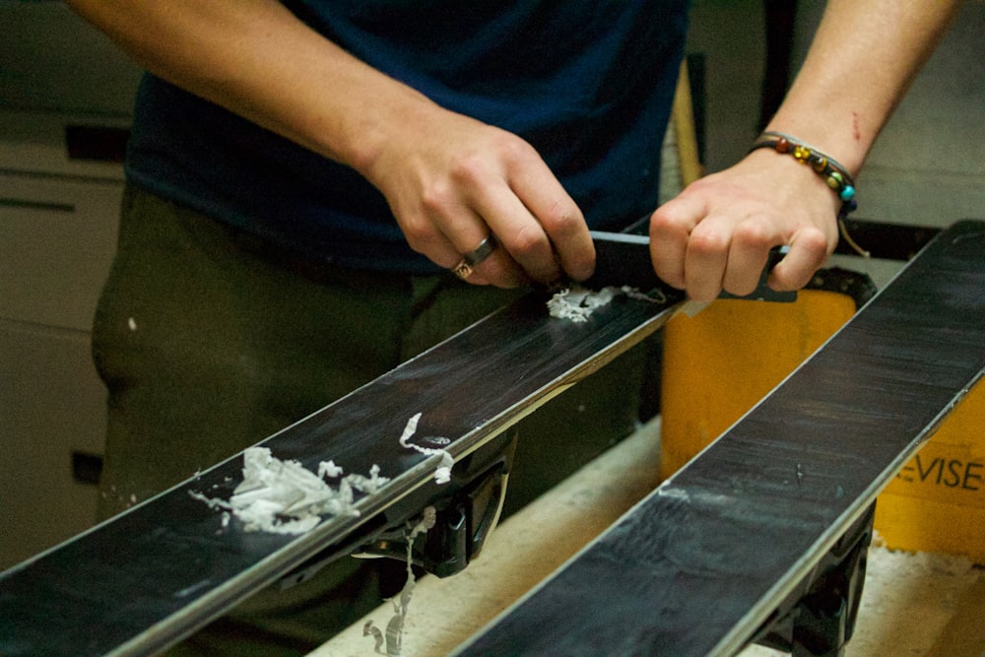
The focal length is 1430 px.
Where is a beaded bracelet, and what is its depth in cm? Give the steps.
Location: (820, 168)
Edge pixels: (772, 131), (868, 255)
Size in pixels = √((868 − 772)² + (255 − 131)²) = 157 px
True size ≈ 7.5 cm
Distance from the camera = focal length × true size / size in pixels = 1430 × 7.5 / 157 = 68.3 cm
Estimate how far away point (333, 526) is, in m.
0.50
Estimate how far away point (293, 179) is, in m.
0.71
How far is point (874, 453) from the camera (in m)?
0.54
